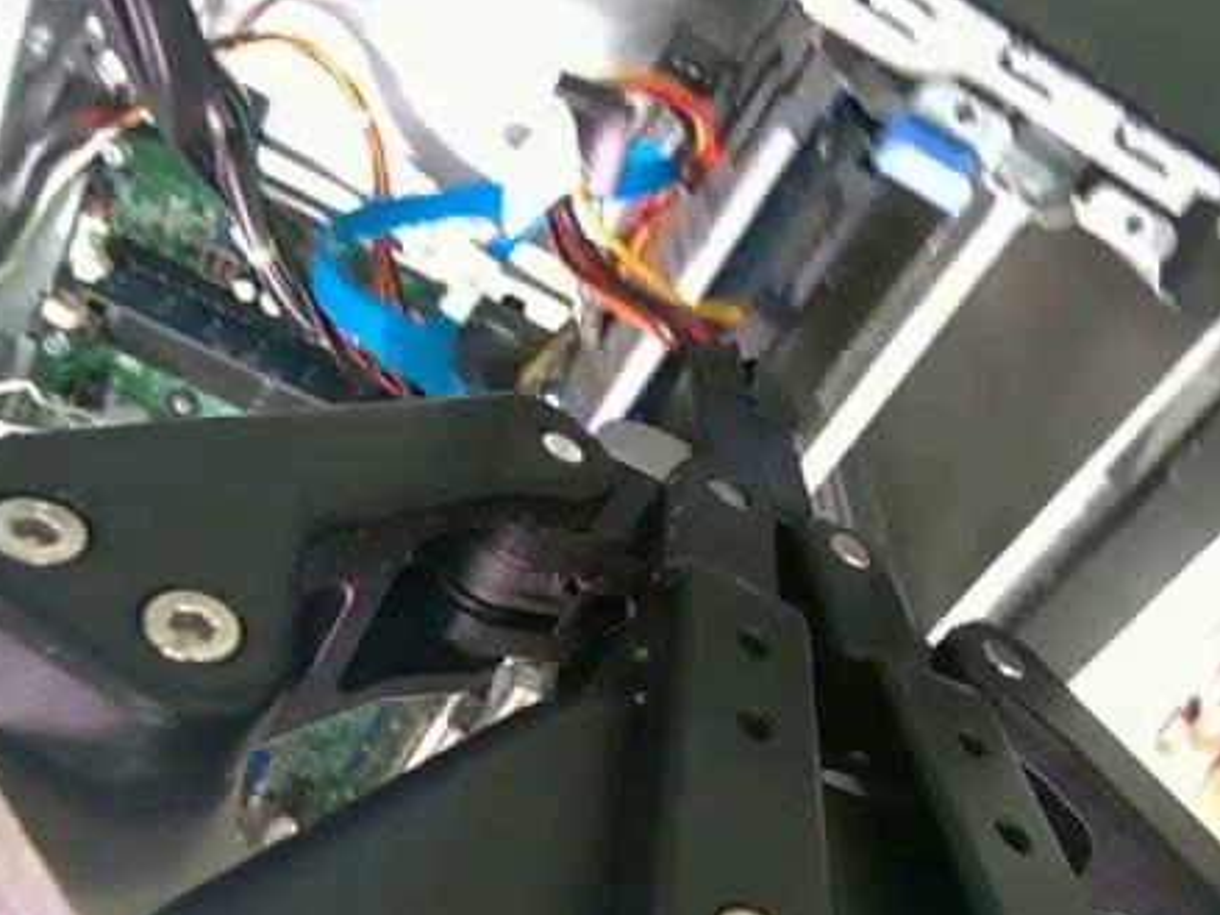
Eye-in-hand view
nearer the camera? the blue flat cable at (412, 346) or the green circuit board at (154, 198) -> the blue flat cable
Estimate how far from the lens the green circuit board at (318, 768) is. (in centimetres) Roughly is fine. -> 46 cm
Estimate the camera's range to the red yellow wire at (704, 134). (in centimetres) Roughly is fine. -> 24 cm
